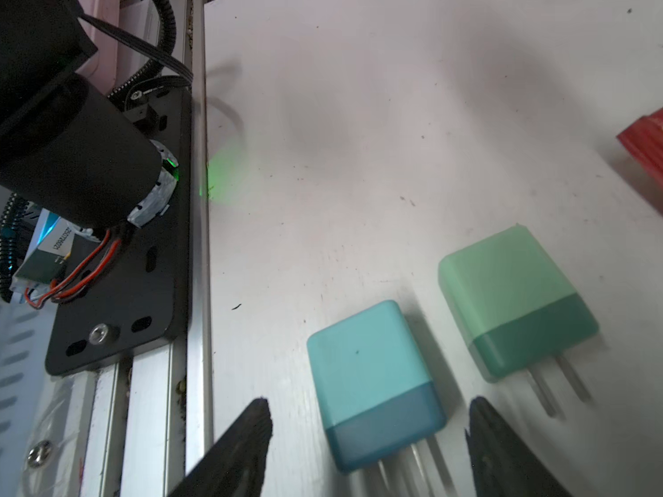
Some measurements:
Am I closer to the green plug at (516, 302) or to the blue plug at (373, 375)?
blue plug
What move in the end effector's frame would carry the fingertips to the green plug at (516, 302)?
5.3 cm right; 2.2 cm up; 2.3 cm forward
